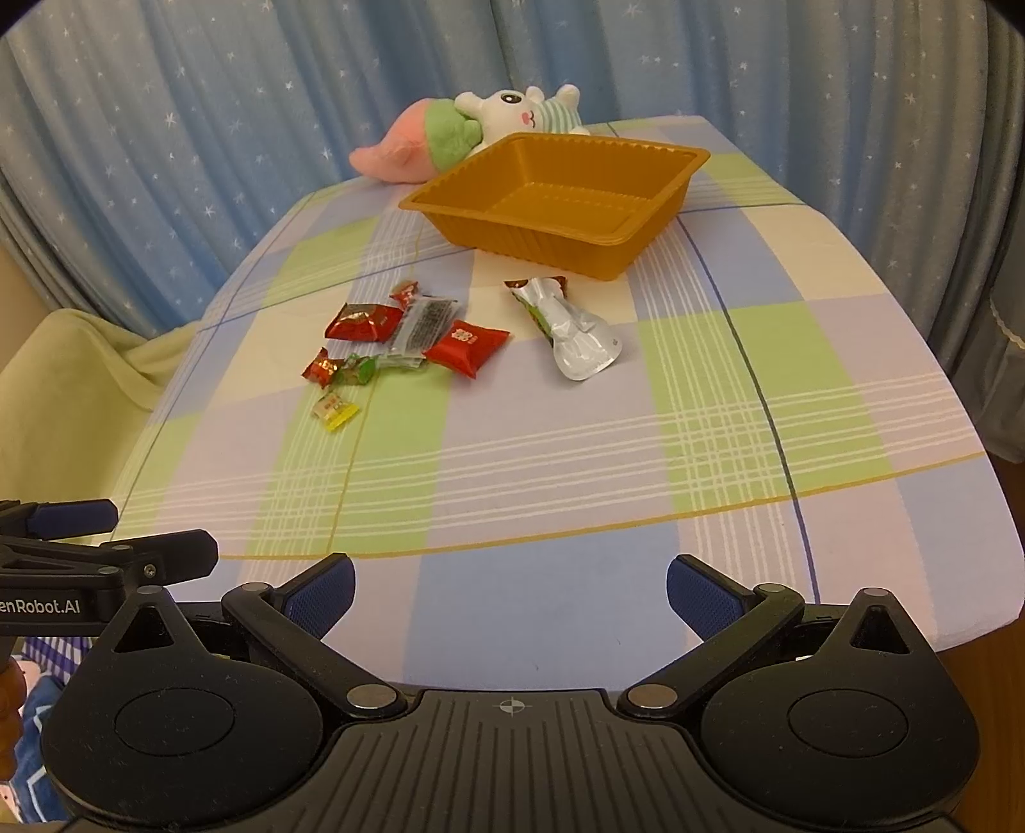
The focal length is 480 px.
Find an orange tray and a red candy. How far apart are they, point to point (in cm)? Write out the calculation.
Orange tray: pixel (567, 200), depth ≈ 51.4 cm
Red candy: pixel (467, 345), depth ≈ 35.4 cm
Offset in the image plane ≈ 23.5 cm
Depth offset = 51.4 - 35.4 = 16.0 cm
Straight-line distance = sqrt(offset in the image plane^2 + depth offset^2) = sqrt(23.5^2 + 16.0^2) = 28.4 cm
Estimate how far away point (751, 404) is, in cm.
28.9
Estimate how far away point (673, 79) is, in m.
0.654
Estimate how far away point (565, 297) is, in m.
0.387
